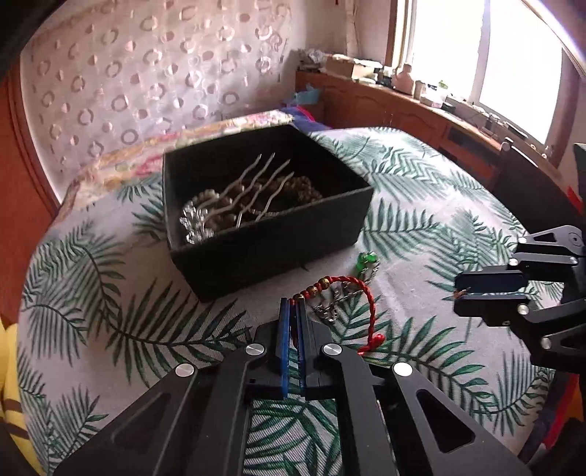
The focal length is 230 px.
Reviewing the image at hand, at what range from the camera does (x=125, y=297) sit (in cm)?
13.6

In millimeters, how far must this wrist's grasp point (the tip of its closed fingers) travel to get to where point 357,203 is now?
76

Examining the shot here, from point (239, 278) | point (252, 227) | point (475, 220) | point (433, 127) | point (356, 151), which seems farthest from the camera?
point (433, 127)

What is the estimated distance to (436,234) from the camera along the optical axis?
0.623 feet

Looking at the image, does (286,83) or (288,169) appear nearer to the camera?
(288,169)

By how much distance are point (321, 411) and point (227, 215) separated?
141mm

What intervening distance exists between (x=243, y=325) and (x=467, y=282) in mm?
152

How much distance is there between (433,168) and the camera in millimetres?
282

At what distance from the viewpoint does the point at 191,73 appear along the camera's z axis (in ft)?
4.114

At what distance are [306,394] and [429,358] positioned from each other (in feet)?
0.342

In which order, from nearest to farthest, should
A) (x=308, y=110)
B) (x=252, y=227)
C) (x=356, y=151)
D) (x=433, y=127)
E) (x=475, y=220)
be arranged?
(x=252, y=227), (x=475, y=220), (x=356, y=151), (x=433, y=127), (x=308, y=110)

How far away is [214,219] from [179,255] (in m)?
0.060

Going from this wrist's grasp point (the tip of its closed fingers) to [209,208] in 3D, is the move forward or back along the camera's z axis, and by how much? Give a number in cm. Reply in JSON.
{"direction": "forward", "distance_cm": 2.7}

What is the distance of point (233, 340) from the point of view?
0.125 meters

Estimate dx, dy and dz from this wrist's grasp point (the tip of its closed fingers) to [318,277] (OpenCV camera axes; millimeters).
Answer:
(18, -15, 26)

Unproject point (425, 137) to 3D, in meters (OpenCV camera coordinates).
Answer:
(0.774, -0.653, 1.031)

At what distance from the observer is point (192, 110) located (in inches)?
59.34

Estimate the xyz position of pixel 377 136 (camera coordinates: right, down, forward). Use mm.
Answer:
(149, -197, 338)

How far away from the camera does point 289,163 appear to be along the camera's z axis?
0.710ft

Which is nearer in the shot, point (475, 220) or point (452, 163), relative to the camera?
point (475, 220)

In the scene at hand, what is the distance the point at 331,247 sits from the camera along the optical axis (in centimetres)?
16.2

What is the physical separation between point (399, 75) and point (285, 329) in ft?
5.819

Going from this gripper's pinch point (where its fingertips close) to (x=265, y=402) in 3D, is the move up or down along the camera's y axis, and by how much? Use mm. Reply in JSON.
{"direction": "down", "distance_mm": 50}

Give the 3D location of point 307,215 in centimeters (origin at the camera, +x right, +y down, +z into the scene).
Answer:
(0.8, -1.9, 12.3)

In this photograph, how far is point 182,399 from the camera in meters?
0.051

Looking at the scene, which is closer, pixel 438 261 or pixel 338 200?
pixel 338 200

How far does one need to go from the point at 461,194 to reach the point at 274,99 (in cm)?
205.5
